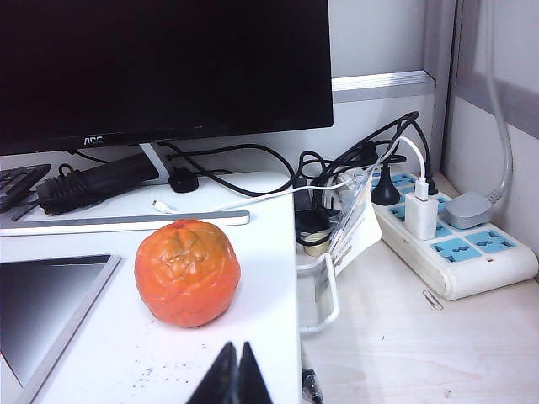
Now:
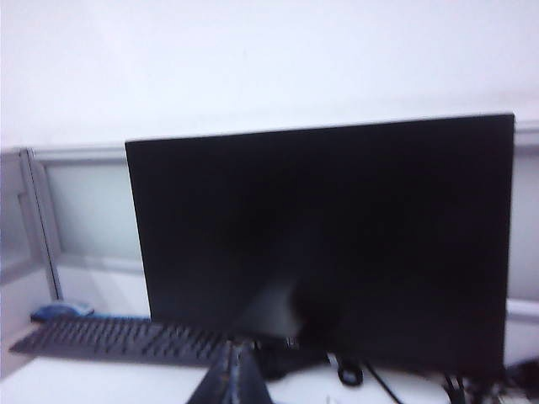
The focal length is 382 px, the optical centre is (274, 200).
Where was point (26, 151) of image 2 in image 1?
out of view
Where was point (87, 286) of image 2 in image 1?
out of view
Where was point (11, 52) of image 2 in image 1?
out of view
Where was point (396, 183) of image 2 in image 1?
out of view
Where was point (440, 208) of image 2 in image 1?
out of view
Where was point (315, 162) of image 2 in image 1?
out of view
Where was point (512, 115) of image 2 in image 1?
out of view
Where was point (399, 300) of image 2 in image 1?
[213, 47]
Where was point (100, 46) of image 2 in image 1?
out of view
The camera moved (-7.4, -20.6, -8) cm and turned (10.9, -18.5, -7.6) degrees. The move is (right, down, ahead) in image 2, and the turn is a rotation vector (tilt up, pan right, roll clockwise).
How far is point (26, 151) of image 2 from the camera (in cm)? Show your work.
Same point in image 1: out of view, so can't triangulate
Estimated depth ≈ 94.5 cm
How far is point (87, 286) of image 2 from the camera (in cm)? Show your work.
Same point in image 1: out of view, so can't triangulate
Estimated depth ≈ 98.2 cm
